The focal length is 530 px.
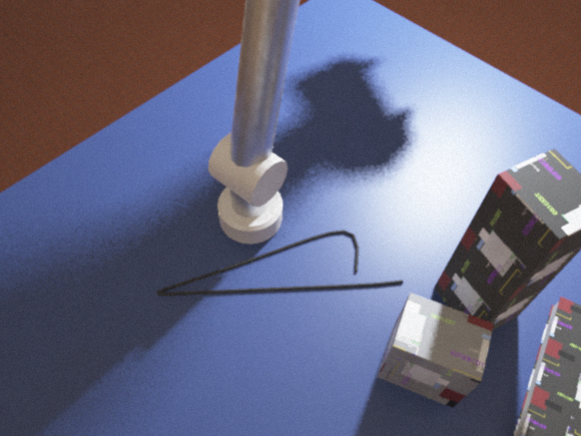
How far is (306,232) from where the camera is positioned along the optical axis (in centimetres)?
63.5

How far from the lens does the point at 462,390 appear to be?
0.48 m

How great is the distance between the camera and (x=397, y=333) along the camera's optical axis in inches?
18.71

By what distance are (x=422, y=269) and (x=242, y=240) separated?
210 mm

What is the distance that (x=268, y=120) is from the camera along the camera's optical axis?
497 millimetres

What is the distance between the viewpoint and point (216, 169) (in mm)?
553

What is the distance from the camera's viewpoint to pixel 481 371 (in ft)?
1.50

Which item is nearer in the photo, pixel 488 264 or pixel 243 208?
pixel 488 264

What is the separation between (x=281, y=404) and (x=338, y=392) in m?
0.06

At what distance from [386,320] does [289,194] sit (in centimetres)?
19.9

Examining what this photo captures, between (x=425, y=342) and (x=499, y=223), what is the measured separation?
12.2 cm

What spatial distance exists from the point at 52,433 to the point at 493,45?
1.86 m

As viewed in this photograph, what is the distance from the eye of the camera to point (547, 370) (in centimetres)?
52.6

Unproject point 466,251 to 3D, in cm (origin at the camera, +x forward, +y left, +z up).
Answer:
(51.2, -16.9, -3.3)

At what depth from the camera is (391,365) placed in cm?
50.2

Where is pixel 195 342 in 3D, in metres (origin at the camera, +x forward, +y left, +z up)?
(0.554, 0.099, -0.130)

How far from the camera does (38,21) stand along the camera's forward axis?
6.197ft

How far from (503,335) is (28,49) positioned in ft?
5.91

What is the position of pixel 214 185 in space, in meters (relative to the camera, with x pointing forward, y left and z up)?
(0.671, 0.096, 0.041)
